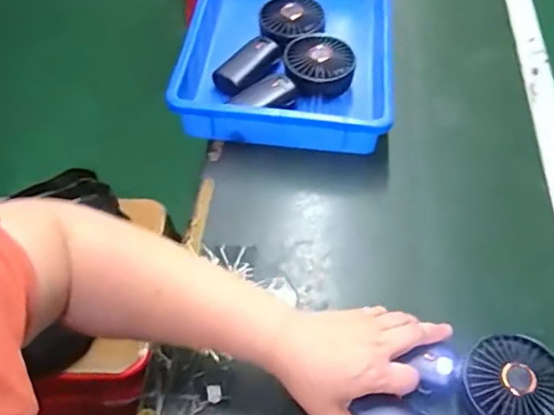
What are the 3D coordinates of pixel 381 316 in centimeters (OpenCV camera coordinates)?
(8.9, 9.2, 47.1)

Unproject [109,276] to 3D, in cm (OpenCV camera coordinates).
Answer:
(-11.7, 4.9, 41.3)

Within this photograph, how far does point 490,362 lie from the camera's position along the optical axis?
0.469 meters

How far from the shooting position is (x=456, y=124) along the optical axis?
2.425 ft

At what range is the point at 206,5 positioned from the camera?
75.7 cm

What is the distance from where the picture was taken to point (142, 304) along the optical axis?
0.419 metres

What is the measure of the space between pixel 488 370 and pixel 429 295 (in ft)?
0.520

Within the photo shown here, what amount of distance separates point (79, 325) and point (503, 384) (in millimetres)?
337

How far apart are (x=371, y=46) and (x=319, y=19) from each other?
79 millimetres

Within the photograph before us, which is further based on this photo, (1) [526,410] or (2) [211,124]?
(2) [211,124]

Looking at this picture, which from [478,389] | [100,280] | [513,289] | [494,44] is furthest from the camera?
[494,44]

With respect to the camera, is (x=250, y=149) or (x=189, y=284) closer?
(x=189, y=284)

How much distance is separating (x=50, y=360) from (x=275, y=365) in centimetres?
33.5

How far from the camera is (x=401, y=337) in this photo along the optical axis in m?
0.459

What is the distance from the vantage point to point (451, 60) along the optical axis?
2.658 ft

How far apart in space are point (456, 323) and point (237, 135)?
1.042 ft

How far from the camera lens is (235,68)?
706mm

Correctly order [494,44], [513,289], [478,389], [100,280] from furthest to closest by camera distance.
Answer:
[494,44] → [513,289] → [478,389] → [100,280]

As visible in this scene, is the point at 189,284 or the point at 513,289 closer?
the point at 189,284

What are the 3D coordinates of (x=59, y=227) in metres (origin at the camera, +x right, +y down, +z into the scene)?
(-0.144, 0.013, 0.394)

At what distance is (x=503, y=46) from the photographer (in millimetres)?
793

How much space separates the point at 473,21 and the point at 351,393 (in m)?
0.631

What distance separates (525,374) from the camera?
447 millimetres
